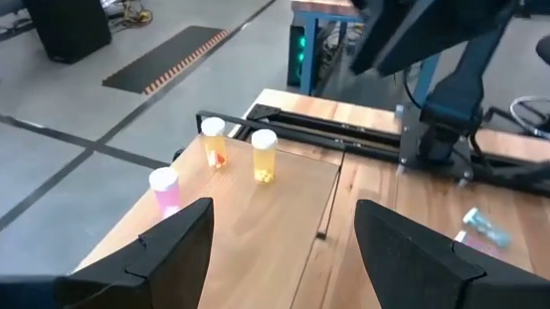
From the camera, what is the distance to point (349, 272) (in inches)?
17.67

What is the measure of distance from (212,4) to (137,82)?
84.07 inches

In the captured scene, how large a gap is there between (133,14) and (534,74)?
3.965 meters

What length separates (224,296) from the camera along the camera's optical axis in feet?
0.886

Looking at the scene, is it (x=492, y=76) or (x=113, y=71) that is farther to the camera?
(x=113, y=71)

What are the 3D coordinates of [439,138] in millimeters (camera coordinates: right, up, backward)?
(286, 28, -572)

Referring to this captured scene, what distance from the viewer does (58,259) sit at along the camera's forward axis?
1374 mm

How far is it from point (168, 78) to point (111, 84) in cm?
46.5

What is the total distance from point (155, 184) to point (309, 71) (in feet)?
4.929

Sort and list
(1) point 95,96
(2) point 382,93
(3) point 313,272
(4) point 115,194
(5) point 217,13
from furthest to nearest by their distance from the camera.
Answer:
1. (5) point 217,13
2. (1) point 95,96
3. (2) point 382,93
4. (4) point 115,194
5. (3) point 313,272

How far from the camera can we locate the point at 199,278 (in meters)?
0.088

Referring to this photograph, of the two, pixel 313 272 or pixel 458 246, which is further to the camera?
pixel 313 272

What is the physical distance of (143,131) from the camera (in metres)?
2.126

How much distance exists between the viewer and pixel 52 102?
7.869 feet

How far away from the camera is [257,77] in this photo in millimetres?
2691

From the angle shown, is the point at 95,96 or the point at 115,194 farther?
the point at 95,96

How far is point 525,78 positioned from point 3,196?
3.572 meters

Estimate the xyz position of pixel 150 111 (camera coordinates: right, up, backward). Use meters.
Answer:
(-0.904, 0.311, -2.306)

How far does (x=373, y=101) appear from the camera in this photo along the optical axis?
2183 mm

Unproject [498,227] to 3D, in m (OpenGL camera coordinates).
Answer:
(0.350, -0.114, -0.513)

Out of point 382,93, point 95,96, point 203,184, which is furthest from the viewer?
point 95,96

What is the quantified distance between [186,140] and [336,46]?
1442 mm

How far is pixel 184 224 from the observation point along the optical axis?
0.269 feet
